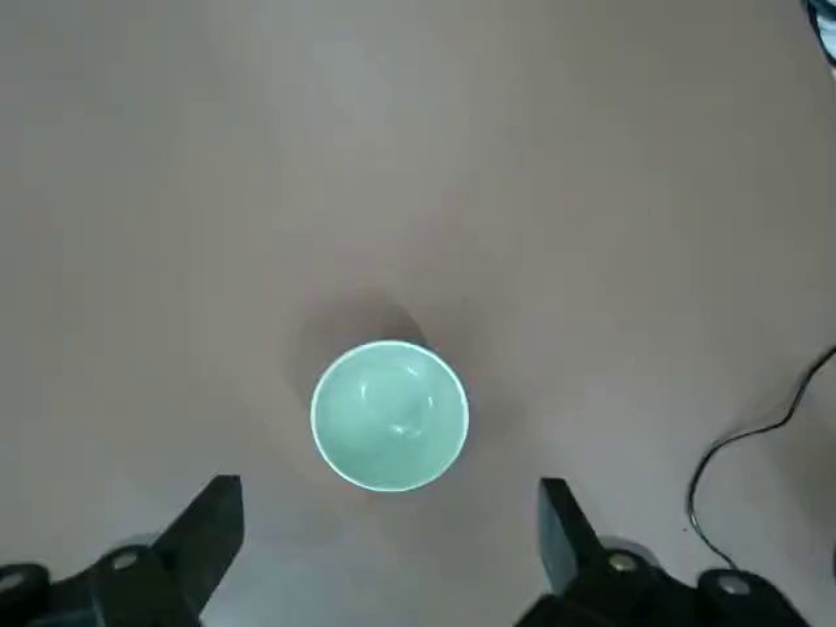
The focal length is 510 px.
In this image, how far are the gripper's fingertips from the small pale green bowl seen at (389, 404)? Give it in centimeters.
27.1
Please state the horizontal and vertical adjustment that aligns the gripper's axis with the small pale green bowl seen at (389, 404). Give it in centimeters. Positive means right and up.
[-2.2, -5.3]
